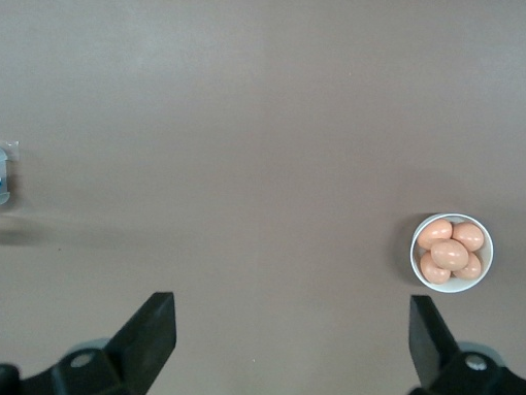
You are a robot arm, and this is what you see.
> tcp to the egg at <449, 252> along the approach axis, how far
14.8 inches
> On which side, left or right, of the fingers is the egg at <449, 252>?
Right
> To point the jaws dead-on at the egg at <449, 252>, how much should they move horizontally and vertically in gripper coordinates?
Right 7.5 inches and down 4.5 inches
